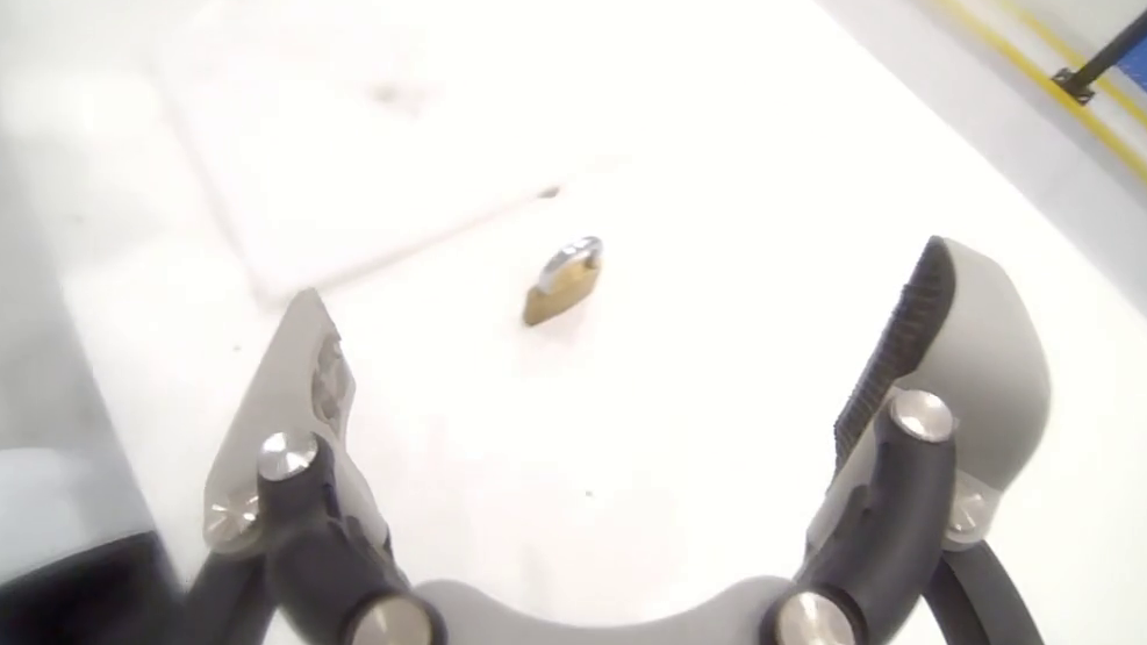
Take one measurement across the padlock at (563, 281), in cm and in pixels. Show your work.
True span: about 6.1 cm
Opposite edges: (523, 322), (602, 243)
Apparent span = sqrt((602 - 523)^2 + (322 - 243)^2) = 112 px
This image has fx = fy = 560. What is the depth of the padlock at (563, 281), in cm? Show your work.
Distance from the camera = focal length * true span / apparent span = 560 * 6.1 / 112 = 30.5 cm
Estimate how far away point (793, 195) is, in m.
0.40
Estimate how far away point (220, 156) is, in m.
0.31
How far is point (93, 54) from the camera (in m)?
0.32
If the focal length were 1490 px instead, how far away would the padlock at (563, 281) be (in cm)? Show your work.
Distance from the camera = focal length * true span / apparent span = 1490 * 6.1 / 112 = 81.2 cm
